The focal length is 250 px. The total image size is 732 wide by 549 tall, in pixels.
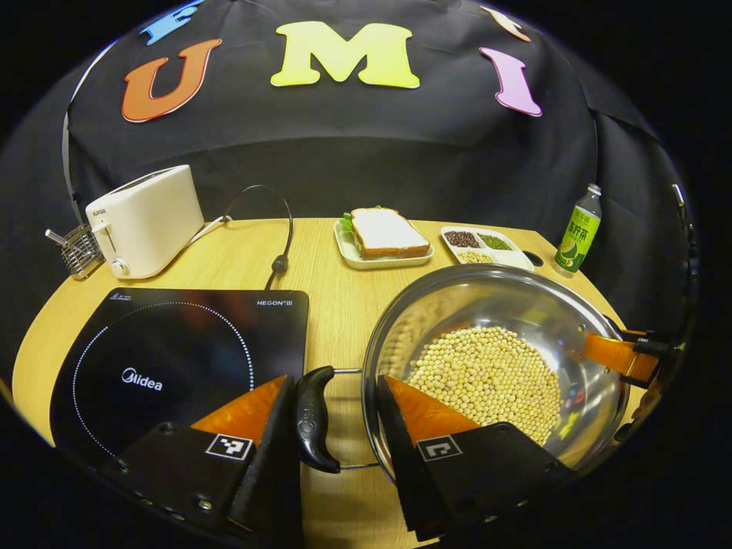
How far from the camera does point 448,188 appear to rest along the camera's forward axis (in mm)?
579

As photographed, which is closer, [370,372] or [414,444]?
[414,444]

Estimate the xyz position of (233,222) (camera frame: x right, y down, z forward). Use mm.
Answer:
(-284, -131, 466)

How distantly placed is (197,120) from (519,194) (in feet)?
2.87

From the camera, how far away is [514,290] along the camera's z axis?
0.23 m

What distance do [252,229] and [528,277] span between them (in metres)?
0.46

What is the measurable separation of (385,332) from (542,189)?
728 mm

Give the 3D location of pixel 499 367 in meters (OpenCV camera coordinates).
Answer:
(0.134, 0.102, 0.199)

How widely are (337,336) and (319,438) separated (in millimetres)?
133

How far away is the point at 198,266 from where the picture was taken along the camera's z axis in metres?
0.31

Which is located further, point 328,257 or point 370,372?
point 328,257

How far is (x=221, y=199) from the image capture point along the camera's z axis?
51.2 cm

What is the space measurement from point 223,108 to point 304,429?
2.176 ft

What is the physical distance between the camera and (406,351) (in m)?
0.20

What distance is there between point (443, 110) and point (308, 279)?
0.55m

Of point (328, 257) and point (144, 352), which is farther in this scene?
point (328, 257)

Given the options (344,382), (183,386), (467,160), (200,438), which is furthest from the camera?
(467,160)

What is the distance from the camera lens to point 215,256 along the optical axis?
0.34 metres

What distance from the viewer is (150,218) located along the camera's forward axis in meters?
0.25

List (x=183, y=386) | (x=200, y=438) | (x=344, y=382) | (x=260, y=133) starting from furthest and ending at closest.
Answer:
1. (x=260, y=133)
2. (x=344, y=382)
3. (x=183, y=386)
4. (x=200, y=438)

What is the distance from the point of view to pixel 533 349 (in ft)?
0.70

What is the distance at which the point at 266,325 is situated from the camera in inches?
7.25

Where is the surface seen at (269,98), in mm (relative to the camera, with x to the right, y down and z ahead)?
(-205, -460, 388)
